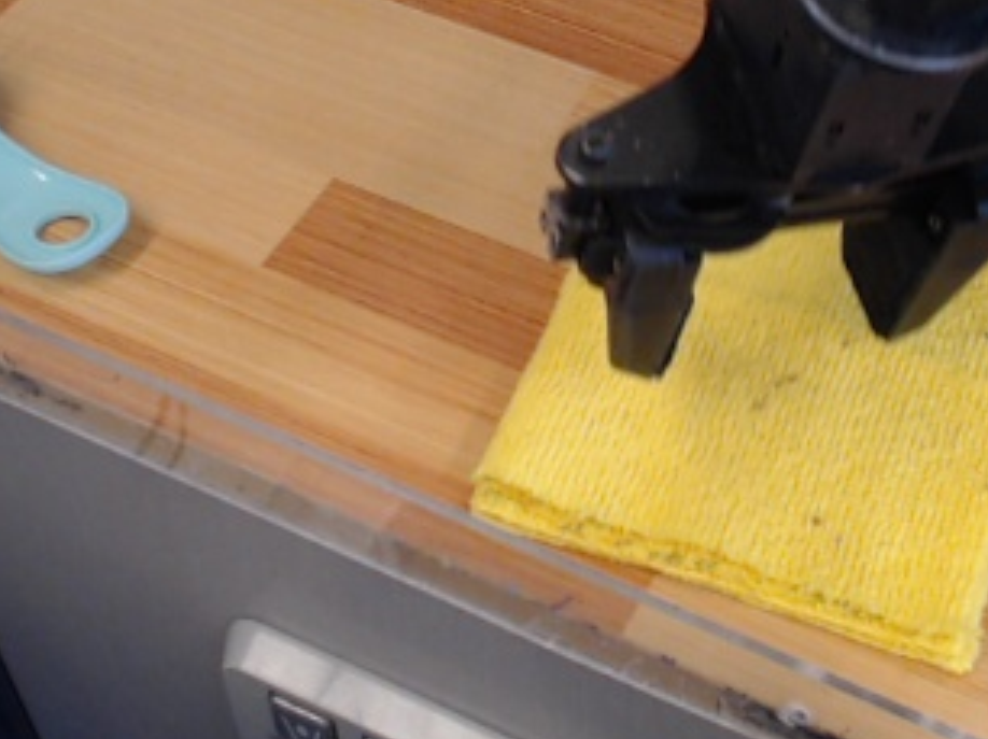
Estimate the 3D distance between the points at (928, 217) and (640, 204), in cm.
6.5
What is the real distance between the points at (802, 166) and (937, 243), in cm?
5.1
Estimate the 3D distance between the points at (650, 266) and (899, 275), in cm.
7.1
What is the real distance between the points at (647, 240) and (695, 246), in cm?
1.0
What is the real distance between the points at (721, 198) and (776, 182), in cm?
2.0
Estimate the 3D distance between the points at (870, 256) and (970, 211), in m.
0.043
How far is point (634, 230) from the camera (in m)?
0.347
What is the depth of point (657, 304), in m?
0.358
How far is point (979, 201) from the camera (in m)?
0.368
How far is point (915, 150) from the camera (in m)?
0.346
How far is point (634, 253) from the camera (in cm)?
34.5
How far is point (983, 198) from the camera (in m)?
0.367
